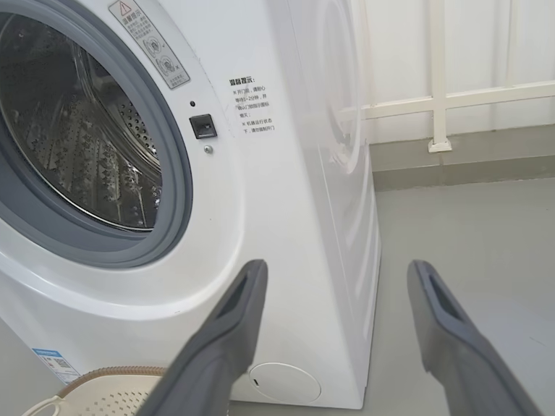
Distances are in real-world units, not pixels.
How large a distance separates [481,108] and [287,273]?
92.2cm

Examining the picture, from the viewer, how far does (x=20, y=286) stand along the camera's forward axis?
0.55 metres

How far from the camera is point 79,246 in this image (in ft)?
1.66

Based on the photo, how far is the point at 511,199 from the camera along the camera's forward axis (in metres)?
0.83

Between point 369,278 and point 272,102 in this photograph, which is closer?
point 272,102

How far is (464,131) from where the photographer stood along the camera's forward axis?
3.391 ft

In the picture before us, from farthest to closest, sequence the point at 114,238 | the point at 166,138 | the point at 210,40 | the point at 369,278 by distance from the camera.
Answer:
the point at 369,278, the point at 114,238, the point at 166,138, the point at 210,40

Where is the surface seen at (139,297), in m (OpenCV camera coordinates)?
(-0.184, 0.122, 0.503)

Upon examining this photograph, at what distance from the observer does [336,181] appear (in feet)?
1.32

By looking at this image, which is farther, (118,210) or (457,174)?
(457,174)

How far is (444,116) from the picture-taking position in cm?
96.3

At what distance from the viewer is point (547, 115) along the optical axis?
0.94m

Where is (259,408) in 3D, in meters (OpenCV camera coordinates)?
(-0.028, 0.316, 0.560)

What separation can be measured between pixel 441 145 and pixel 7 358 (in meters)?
1.20

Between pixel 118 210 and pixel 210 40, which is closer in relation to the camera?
pixel 210 40

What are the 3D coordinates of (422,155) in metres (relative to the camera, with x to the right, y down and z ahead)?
(0.432, -0.156, 1.017)

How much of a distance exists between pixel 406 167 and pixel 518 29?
0.45 meters

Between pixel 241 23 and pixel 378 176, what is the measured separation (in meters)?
0.82

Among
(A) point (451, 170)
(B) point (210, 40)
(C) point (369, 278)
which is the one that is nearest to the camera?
(B) point (210, 40)

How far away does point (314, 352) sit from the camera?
438mm

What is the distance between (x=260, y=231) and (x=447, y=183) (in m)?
0.80

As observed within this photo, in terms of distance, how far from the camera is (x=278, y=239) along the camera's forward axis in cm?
35.9

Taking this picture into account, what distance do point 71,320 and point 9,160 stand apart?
24.1 cm
